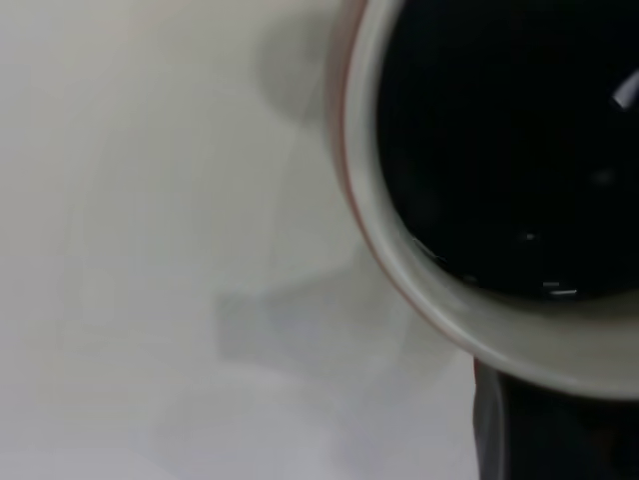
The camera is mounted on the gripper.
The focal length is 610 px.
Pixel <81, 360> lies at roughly 21.7 cm from the camera.
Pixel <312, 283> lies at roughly 20.0 cm from the camera.
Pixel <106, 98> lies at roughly 18.9 cm from the camera.
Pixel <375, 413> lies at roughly 21.1 cm from the camera.
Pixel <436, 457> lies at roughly 21.3 cm from the camera.
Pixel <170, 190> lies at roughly 19.6 cm from the camera.
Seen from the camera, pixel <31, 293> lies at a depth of 21.1 cm.
